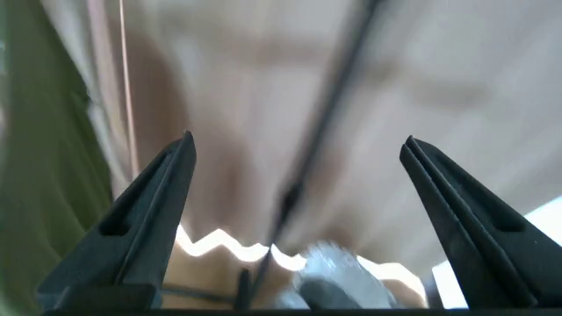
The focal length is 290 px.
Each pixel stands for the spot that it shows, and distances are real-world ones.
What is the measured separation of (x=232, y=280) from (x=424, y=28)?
896mm

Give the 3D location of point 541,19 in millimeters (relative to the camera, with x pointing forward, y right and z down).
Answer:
(466, 429, -231)

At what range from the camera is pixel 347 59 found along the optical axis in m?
0.503

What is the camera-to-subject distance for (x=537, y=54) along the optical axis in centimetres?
51.5

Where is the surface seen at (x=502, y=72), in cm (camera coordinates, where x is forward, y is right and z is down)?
(54.1, 42.5, -16.8)

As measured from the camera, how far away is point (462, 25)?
46.6cm

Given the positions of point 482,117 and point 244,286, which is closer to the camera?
point 482,117

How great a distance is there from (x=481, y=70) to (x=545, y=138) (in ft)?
0.871

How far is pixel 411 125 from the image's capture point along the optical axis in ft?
2.091

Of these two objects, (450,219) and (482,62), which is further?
(482,62)

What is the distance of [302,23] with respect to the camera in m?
0.446

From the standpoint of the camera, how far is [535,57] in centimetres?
51.9

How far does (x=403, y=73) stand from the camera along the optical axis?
0.537m

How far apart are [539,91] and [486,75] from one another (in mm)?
124

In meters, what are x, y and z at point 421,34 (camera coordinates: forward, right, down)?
(0.475, 0.236, -0.210)

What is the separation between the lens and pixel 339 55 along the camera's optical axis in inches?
19.58

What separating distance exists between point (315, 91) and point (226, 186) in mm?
374

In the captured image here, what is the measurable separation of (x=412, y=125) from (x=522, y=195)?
428 mm

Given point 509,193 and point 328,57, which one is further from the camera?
point 509,193

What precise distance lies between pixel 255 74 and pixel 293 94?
87 mm

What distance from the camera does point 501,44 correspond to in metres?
0.498

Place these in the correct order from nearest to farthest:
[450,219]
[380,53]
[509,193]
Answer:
[450,219], [380,53], [509,193]

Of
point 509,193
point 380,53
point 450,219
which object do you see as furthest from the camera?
point 509,193
